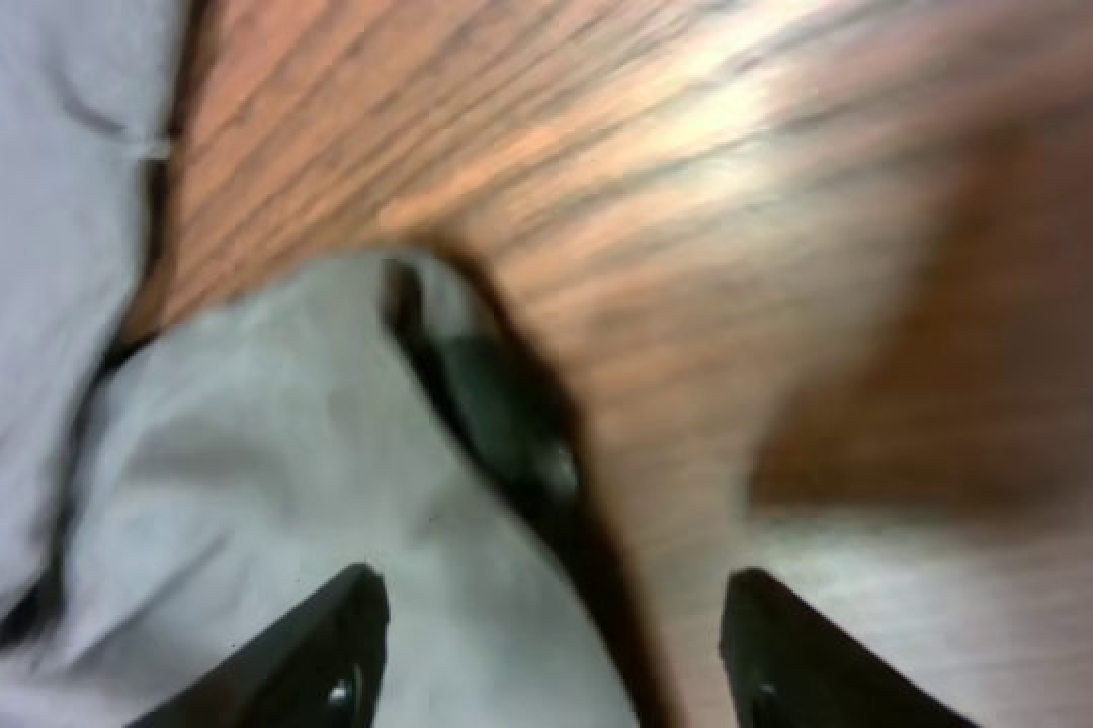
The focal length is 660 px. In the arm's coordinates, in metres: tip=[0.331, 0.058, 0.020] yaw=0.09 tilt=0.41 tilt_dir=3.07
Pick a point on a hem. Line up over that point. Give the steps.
Hem: pixel (494, 415)
Spot straight below the gripper: (618, 495)
Offset right in the image: about -0.023 m
Offset up in the image: about 0.014 m
Image right, in the arm's axes = (cos(yaw), sin(yaw)) = (cos(0.09), sin(0.09)) = (0.996, 0.090)
Image up, in the arm's axes = (-sin(yaw), cos(yaw)) = (-0.090, 0.996)
Move = offset right * image right + offset up * image up = -0.023 * (0.996, 0.090) + 0.014 * (-0.090, 0.996) = (-0.024, 0.012) m
Goal = tip + move = (0.331, 0.058) + (-0.024, 0.012) = (0.307, 0.070) m
Distance to move = sqrt((-0.024)^2 + 0.012^2) = 0.027 m
Lined up to begin with (within 0.02 m)? 0.027 >= 0.02, so no
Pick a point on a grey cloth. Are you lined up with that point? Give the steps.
Grey cloth: pixel (258, 466)
Spot straight below the gripper: (618, 495)
Offset right in the image: about -0.083 m
Offset up in the image: about -0.010 m (measured in the arm's xy plane; from this camera angle, the point appears above the landing spot)
Image right, in the arm's axes = (cos(yaw), sin(yaw)) = (cos(0.09), sin(0.09)) = (0.996, 0.090)
Image up, in the arm's axes = (-sin(yaw), cos(yaw)) = (-0.090, 0.996)
Move = offset right * image right + offset up * image up = -0.083 * (0.996, 0.090) + (-0.010) * (-0.090, 0.996) = (-0.082, -0.017) m
Goal = tip + move = (0.331, 0.058) + (-0.082, -0.017) = (0.249, 0.041) m
Distance to move = sqrt((-0.082)^2 + (-0.017)^2) = 0.084 m
Lined up (within 0.02 m)? 0.084 >= 0.02, so no
